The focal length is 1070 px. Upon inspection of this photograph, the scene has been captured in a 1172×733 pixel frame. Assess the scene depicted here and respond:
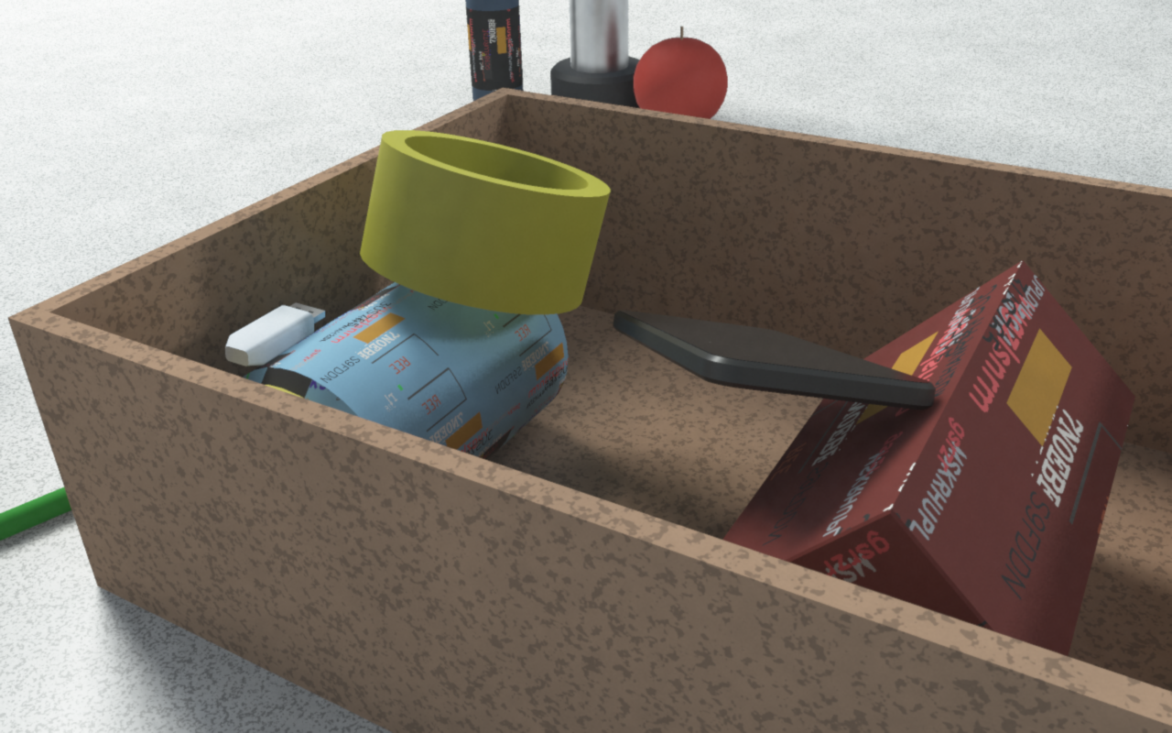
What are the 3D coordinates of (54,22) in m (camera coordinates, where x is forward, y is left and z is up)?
(1.277, 0.632, 0.409)

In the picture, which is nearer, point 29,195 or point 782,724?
point 782,724

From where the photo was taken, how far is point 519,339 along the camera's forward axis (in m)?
0.451

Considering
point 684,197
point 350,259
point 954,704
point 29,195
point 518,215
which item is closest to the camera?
point 954,704

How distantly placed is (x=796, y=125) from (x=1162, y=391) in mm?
478

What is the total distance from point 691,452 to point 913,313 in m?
0.128

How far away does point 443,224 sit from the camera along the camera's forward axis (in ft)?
1.306

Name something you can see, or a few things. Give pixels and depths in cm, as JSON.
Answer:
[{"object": "phone", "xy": [772, 361], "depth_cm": 31.6}]

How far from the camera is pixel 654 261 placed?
0.575 meters

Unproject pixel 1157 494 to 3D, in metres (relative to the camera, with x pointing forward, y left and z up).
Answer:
(0.455, -0.243, -0.054)

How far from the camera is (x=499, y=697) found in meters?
0.318

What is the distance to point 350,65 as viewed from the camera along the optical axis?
3.555ft

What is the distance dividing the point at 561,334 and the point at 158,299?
166 millimetres

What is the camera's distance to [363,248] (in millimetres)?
431

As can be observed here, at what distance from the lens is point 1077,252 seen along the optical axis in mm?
461

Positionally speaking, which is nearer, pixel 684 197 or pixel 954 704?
pixel 954 704

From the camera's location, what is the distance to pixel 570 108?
21.96 inches

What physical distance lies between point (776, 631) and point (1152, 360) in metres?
0.304
